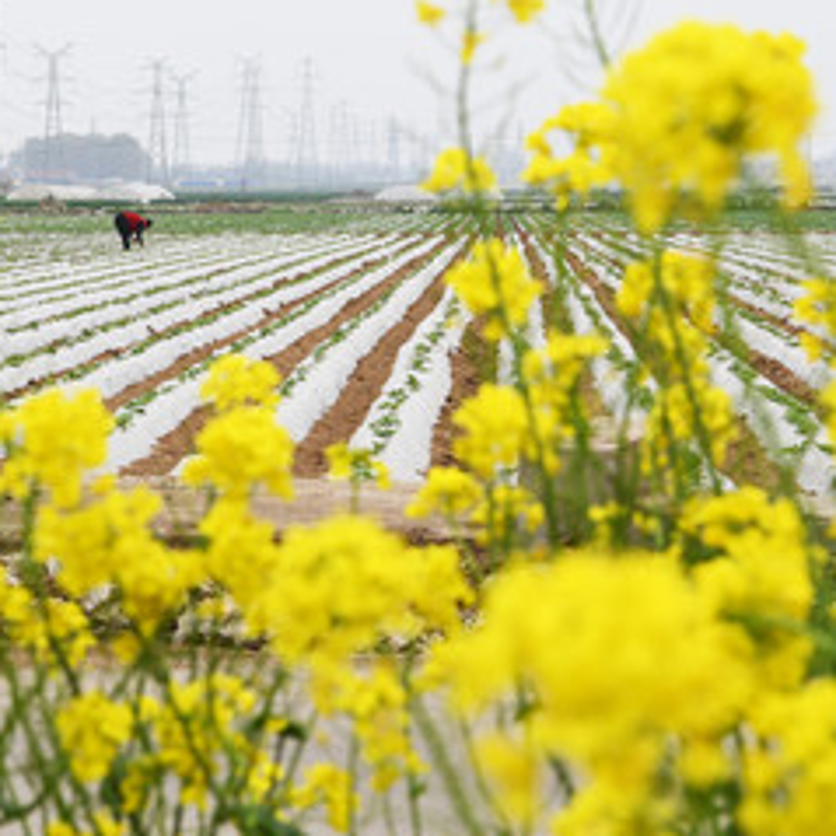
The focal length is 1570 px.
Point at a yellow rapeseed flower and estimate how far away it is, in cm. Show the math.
Pixel: (704, 117)
Edge pixels: (610, 169), (802, 68)
Size in the image = √((802 − 610)² + (169 − 68)²) = 217 px
Actual size ≈ 5.8 cm
Distance from the camera = focal length × actual size ÷ size in the image = 1570 × 5.8 ÷ 217 = 42.0 cm
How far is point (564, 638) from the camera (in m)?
0.378
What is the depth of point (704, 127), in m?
0.422
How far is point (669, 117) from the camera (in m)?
0.420
